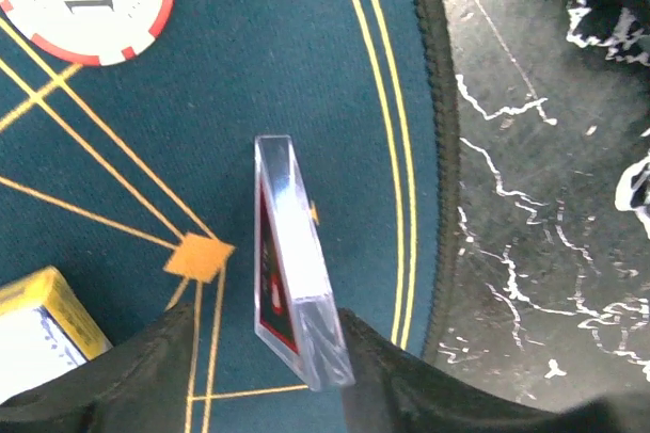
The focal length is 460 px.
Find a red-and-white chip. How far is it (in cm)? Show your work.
Location: (93, 32)
Endpoints: (21, 33), (160, 33)
Apparent span = 160 - 21 = 139 px
Real span ~ 3.2 cm
Depth = focal length * real span / apparent span = 460 * 3.2 / 139 = 10.6 cm
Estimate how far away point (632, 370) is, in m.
0.244
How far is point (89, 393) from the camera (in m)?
0.078
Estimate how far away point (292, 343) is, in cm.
11.0
